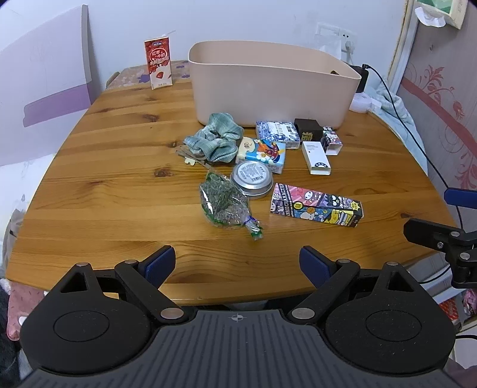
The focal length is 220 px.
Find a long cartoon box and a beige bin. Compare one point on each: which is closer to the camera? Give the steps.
Long cartoon box: pixel (316, 206), depth ≈ 23.6 cm
Beige bin: pixel (268, 89), depth ≈ 29.4 cm
Depths: 23.6 < 29.4
Answer: long cartoon box
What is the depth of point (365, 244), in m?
0.23
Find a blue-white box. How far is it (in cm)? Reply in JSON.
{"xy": [277, 131], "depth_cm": 32.6}
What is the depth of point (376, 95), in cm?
64.9
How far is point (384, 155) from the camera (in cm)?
35.2
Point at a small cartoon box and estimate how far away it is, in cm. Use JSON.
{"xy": [332, 140], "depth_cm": 32.1}
